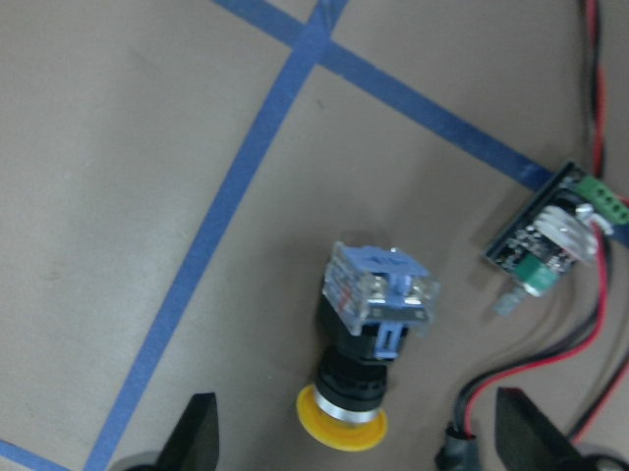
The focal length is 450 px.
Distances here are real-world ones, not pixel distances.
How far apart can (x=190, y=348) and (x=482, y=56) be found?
0.174 meters

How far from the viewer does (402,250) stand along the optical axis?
0.193 metres

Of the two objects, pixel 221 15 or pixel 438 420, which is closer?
pixel 221 15

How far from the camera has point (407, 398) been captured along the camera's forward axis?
21.4 centimetres

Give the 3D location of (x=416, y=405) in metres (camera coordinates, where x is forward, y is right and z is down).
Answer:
(0.215, 0.046, 0.081)

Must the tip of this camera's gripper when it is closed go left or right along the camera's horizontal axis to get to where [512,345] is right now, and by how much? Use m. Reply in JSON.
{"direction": "right", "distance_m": 0.076}

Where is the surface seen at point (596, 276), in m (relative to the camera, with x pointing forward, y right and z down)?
(0.195, 0.119, 0.018)

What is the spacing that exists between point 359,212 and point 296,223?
0.027 meters

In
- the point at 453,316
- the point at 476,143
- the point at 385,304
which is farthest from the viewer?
the point at 453,316

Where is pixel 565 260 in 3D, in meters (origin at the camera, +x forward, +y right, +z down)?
(0.182, 0.099, 0.010)

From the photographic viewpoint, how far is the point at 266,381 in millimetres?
212

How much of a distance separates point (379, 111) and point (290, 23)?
0.047 metres

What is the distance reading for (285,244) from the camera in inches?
7.60

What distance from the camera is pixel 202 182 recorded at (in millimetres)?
186

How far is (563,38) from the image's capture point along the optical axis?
0.169 meters

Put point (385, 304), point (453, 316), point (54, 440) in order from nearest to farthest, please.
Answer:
point (385, 304)
point (453, 316)
point (54, 440)

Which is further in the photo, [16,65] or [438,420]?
[438,420]

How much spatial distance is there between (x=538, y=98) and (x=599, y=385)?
13.5 centimetres

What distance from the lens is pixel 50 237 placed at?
194mm

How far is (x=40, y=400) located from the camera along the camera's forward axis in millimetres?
217

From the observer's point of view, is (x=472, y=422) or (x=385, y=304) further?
(x=472, y=422)

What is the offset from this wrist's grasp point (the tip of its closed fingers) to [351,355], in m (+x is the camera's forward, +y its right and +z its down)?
(0.007, 0.000, -0.014)

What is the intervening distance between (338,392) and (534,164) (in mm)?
119

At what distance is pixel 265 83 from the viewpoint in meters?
0.175

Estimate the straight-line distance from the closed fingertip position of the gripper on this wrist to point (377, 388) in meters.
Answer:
0.019

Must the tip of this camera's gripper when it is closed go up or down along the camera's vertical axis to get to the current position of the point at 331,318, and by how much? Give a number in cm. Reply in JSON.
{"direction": "up", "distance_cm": 2.6}

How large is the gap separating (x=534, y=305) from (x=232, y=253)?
0.134 metres
